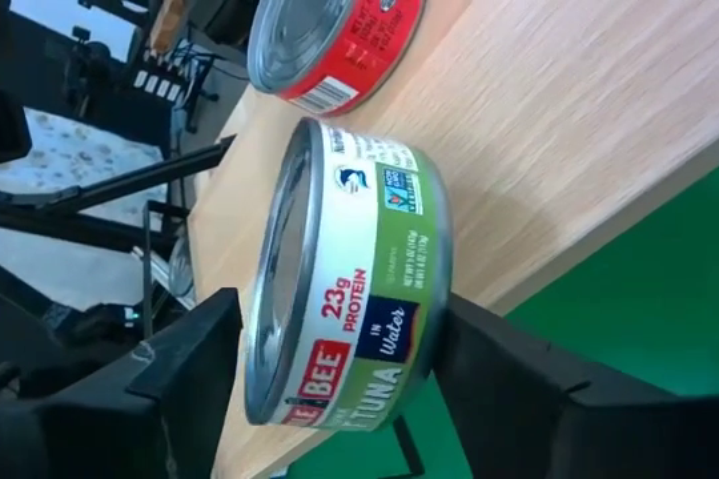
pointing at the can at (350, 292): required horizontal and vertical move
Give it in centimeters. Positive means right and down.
(0.0, -1.4)
